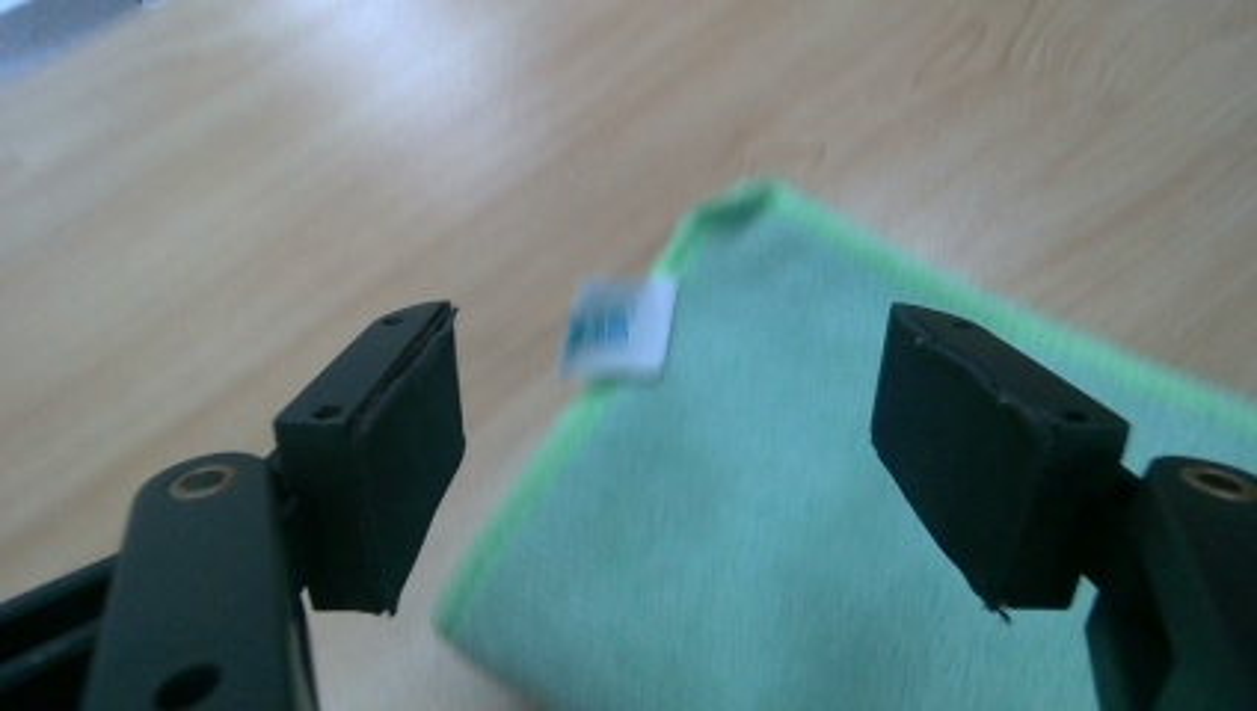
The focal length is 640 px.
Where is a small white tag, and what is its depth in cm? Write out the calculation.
Pixel: (621, 309)
Edges: (570, 328), (668, 328)
Size in pixels = 668 - 570 = 98 px
True size: about 2.5 cm
Depth = focal length * true size / size in pixels = 640 * 2.5 / 98 = 16.3 cm
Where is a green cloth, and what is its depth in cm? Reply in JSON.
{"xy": [710, 570], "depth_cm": 13.8}
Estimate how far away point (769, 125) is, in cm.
18.8
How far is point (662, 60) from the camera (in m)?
0.203
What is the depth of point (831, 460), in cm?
14.5
